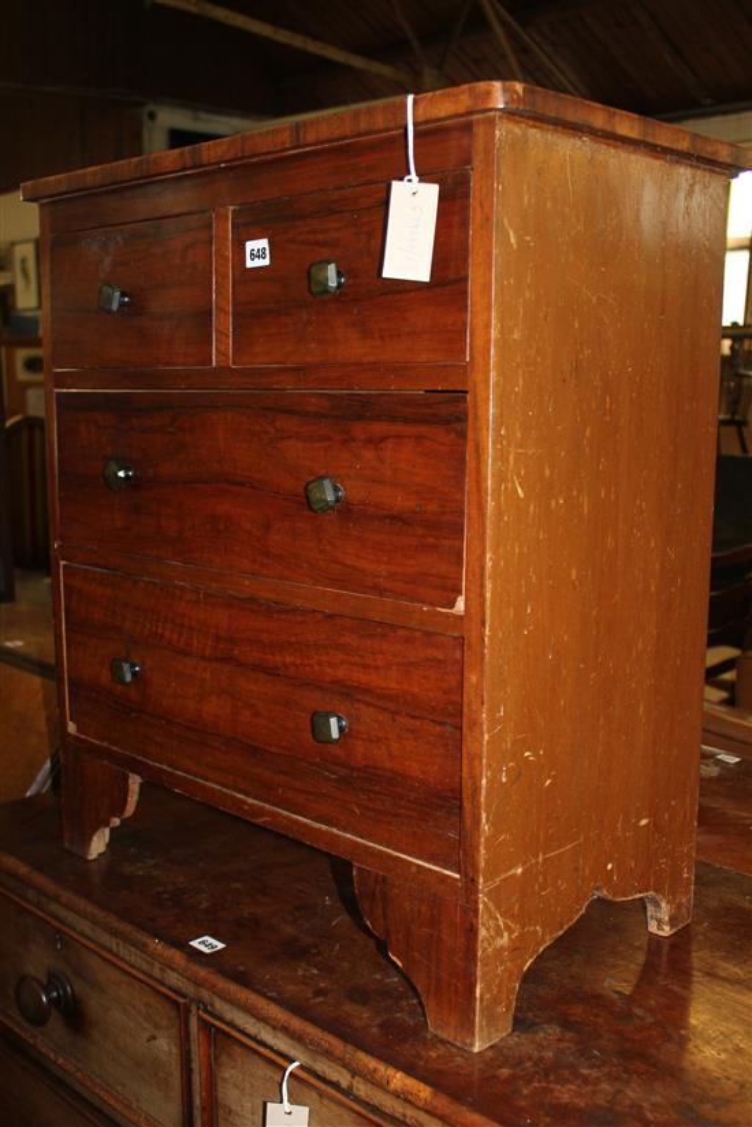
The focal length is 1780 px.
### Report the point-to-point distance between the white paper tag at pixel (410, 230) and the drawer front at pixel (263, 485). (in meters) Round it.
0.3 m

